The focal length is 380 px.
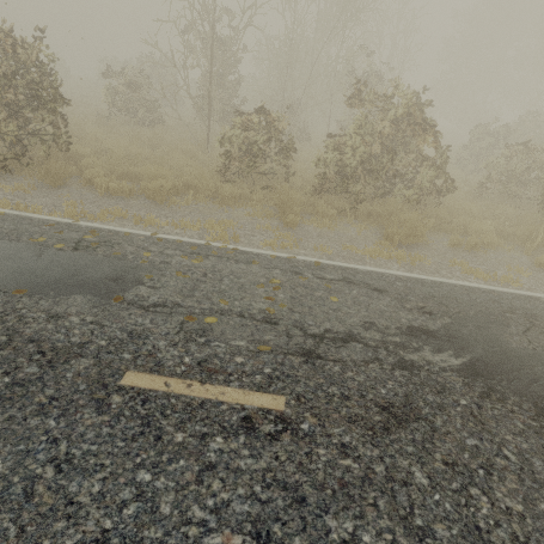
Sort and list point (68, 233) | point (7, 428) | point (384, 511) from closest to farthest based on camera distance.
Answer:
point (384, 511) → point (7, 428) → point (68, 233)

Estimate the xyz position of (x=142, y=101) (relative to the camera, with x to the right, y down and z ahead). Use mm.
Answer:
(-5742, -7624, 17239)

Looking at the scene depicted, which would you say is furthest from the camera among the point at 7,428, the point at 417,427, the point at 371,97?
the point at 371,97

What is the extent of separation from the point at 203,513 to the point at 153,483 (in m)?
0.42

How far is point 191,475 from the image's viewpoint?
2.79 m

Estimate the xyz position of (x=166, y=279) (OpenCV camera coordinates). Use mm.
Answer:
(-1455, 100, 5350)

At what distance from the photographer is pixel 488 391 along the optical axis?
3976 mm

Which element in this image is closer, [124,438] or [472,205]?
[124,438]

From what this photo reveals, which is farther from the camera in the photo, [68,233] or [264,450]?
[68,233]

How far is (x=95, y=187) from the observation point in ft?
30.4

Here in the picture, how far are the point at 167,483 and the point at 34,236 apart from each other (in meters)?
4.98

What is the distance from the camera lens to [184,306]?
475cm

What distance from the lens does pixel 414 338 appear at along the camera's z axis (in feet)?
15.5

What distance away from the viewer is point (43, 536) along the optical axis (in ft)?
7.70

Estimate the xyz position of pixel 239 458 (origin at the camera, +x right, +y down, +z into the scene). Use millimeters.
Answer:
(-246, 1435, 2949)

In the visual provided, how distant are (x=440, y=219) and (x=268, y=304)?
7.19m

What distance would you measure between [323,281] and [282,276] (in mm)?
639

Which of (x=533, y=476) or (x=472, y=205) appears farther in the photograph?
(x=472, y=205)

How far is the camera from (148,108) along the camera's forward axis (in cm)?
1745

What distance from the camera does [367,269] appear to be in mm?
6671

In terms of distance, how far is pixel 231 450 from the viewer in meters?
3.01
